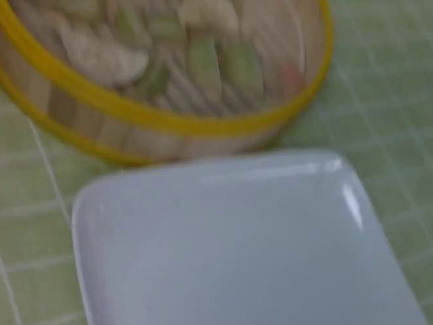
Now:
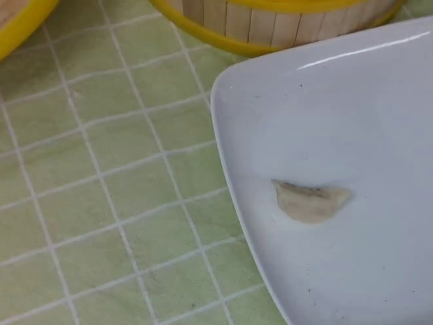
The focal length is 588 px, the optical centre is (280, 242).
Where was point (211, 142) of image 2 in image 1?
[66, 258]
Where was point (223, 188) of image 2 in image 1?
[77, 314]
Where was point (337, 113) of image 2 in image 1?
[214, 234]
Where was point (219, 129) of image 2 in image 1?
[78, 246]
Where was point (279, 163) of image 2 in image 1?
[147, 287]
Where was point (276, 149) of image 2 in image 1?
[144, 271]
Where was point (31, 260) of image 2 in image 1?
out of view
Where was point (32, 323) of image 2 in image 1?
out of view
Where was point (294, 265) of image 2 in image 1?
out of view
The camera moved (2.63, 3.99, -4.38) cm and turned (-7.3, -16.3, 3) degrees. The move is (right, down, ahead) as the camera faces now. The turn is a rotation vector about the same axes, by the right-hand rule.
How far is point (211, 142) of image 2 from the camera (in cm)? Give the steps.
Same point in image 1: (66, 258)
Lens distortion: small
Without the rotation = (66, 258) rotated by (7.3, 16.3, -3) degrees = (241, 190)
Shift in y = 190 − 142 = 48 px
Pixels from centre = 190 − 242 = -52 px
Depth = (focal length × move down − pixels from centre × move ahead) / shift = (588 × 3.99 − (-52) × (-4.38)) / 48 = (2346.12 − 227.76) / 48 = 2118.36 / 48 = 44.1 cm
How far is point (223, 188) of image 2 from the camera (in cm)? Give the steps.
Same point in image 1: (77, 314)
Lens distortion: small
Without the rotation = (77, 314) rotated by (7.3, 16.3, -3) degrees = (255, 242)
Shift in y = 242 − 188 = 54 px
Pixels from centre = 242 − 242 = 0 px
Depth = (focal length × move down − pixels from centre × move ahead) / shift = (588 × 3.99 − 0 × (-4.38)) / 54 = (2346.12 − 0) / 54 = 2346.12 / 54 = 43.4 cm
